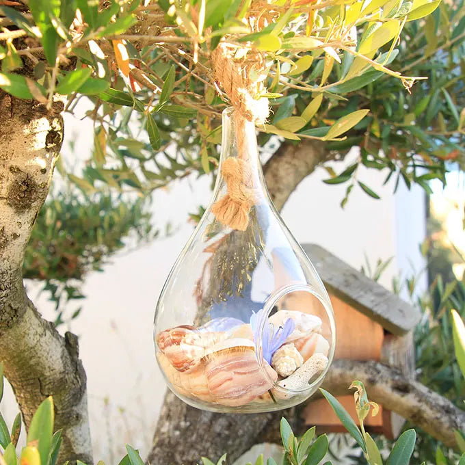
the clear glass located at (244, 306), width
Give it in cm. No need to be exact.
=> Probably around 13 cm.
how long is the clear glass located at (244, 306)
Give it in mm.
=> Looks like 232 mm.
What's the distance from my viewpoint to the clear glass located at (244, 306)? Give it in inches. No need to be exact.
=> It's roughly 27 in from the lens.
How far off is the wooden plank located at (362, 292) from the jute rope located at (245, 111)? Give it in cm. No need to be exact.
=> Around 54 cm.
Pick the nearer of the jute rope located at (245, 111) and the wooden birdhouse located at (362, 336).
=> The jute rope is in front.
